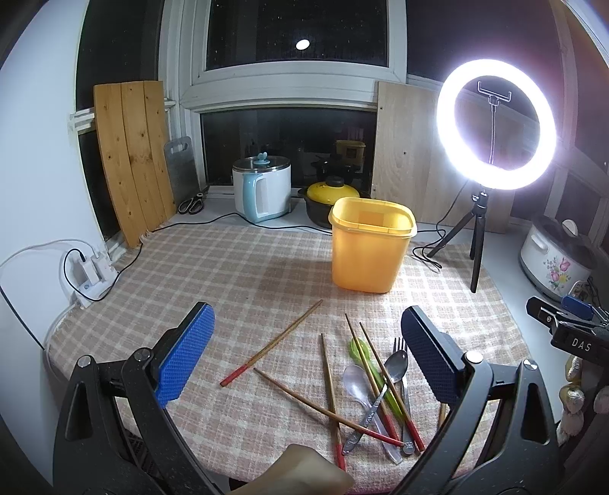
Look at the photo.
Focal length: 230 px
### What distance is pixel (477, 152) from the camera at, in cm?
It's 34.3 cm away.

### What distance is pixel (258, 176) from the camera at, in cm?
It's 56.4 cm away.

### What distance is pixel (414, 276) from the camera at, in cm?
It's 45.2 cm away.

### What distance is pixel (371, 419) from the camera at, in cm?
It's 21.3 cm away.

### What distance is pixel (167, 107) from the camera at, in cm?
It's 58.6 cm away.

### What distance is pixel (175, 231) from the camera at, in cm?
It's 58.3 cm away.

